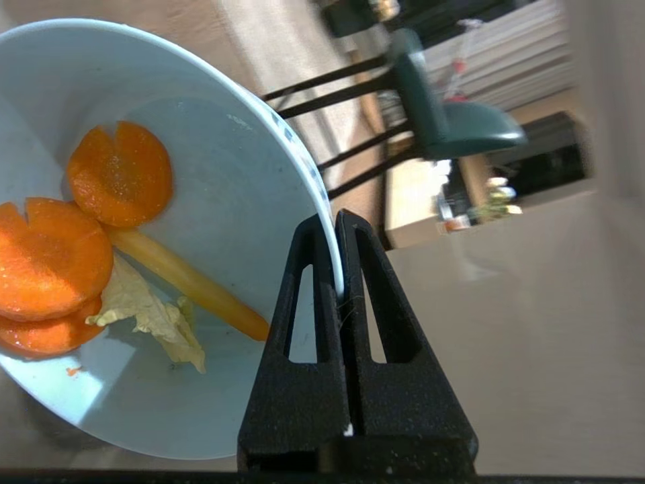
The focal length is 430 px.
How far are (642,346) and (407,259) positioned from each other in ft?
1.307

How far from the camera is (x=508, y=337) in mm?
568

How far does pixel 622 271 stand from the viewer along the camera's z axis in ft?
1.852

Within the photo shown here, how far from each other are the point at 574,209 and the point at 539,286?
17.4 cm

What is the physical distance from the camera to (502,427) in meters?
0.469

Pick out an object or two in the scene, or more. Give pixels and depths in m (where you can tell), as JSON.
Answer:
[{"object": "scraps", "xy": [68, 248]}, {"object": "dish", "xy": [33, 88], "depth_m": 0.122}]

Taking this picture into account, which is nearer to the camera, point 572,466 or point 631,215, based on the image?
point 572,466

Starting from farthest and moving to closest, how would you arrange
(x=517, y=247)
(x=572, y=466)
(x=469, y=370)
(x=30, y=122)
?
(x=517, y=247)
(x=469, y=370)
(x=572, y=466)
(x=30, y=122)

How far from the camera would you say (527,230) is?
2.359ft

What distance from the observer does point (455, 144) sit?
1.468m

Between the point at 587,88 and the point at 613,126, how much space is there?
0.063m

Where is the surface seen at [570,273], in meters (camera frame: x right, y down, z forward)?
(0.335, 0.044, 0.605)

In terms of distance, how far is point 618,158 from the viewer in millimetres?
582

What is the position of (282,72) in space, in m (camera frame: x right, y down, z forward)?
(-0.225, -0.939, 2.407)

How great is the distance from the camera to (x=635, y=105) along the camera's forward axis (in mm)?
501

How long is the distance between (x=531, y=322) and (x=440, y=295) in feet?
0.487

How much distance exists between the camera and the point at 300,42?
3003 mm

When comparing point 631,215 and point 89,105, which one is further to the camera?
point 631,215
